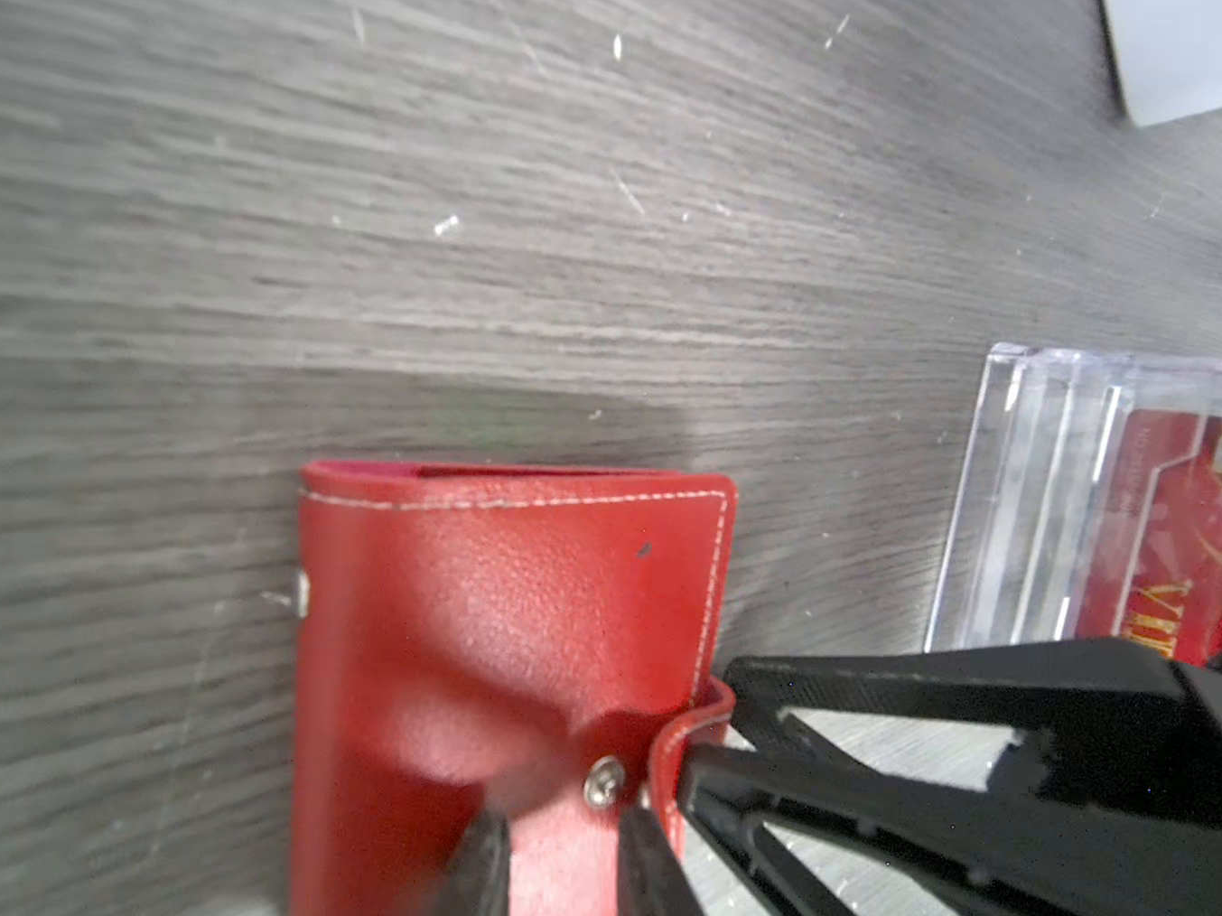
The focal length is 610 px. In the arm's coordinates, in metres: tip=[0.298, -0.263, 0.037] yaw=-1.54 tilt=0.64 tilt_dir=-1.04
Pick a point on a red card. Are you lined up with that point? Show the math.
Red card: at (1219, 566)
Where the gripper would land if lowered vertically: (536, 847)
Offset right in the image ≈ 0.209 m
Offset up in the image ≈ 0.021 m
Image right, in the arm's axes = (cos(yaw), sin(yaw)) = (cos(-1.54), sin(-1.54)) = (0.031, -1.000)
Image up, in the arm's axes = (-sin(yaw), cos(yaw)) = (1.000, 0.031)
Move = offset right × image right + offset up × image up = 0.209 × (0.031, -1.000) + 0.021 × (1.000, 0.031) = (0.027, -0.208) m
Target = tip + move = (0.298, -0.263) + (0.027, -0.208) = (0.325, -0.471) m
Distance to move = √(0.027² + (-0.208)²) = 0.210 m
Lined up (within 0.02 m)? 0.210 ≥ 0.02, so no
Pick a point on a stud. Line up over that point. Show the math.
Stud: at (603, 783)
Where the gripper would land if lowered vertically: (536, 847)
Offset right in the image ≈ 0.012 m
Offset up in the image ≈ 0.007 m
Image right, in the arm's axes = (cos(yaw), sin(yaw)) = (cos(-1.54), sin(-1.54)) = (0.031, -1.000)
Image up, in the arm's axes = (-sin(yaw), cos(yaw)) = (1.000, 0.031)
Move = offset right × image right + offset up × image up = 0.012 × (0.031, -1.000) + 0.007 × (1.000, 0.031) = (0.007, -0.012) m
Target = tip + move = (0.298, -0.263) + (0.007, -0.012) = (0.305, -0.275) m
Distance to move = √(0.007² + (-0.012)²) = 0.014 m
Lined up to begin with (within 0.02 m)? 0.014 < 0.02, so yes
